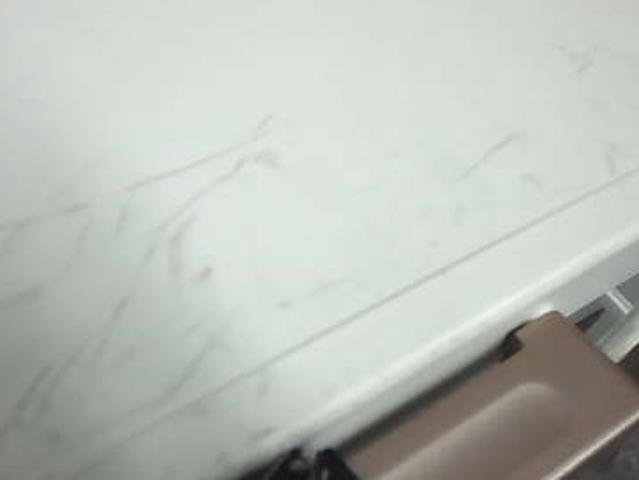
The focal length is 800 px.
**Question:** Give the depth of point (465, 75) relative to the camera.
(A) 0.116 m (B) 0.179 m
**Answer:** B

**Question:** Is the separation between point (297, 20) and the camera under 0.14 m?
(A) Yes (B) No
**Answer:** B

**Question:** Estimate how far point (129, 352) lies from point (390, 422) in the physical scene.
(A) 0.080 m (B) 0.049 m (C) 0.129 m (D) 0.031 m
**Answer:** B

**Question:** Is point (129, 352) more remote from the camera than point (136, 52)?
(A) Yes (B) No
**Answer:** B

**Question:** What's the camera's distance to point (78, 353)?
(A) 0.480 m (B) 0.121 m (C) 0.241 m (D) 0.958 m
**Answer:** B

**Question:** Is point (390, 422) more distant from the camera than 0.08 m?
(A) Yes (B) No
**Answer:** A

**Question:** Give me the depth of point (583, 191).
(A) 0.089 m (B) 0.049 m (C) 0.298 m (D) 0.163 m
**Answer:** D

